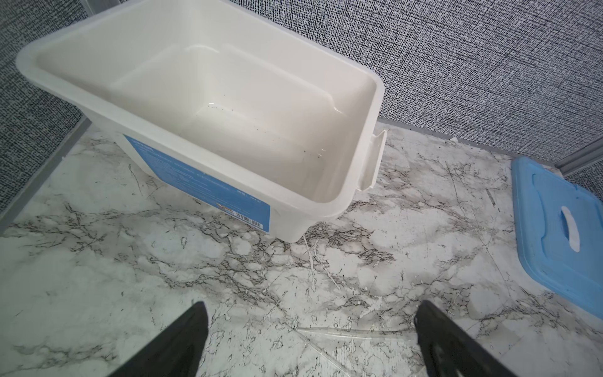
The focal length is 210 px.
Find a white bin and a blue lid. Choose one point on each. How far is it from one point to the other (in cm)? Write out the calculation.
White bin: at (239, 112), depth ≈ 42.6 cm
Blue lid: at (557, 210), depth ≈ 50.2 cm
Difference in the image plane ≈ 75.8 cm
Depth difference = 50.2 - 42.6 = 7.6 cm
Distance = √(difference in the image plane² + depth difference²) = √(75.8² + 7.6²) = 76.2 cm
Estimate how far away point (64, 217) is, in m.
0.288
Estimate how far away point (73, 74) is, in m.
0.221
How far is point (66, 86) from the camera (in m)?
0.182
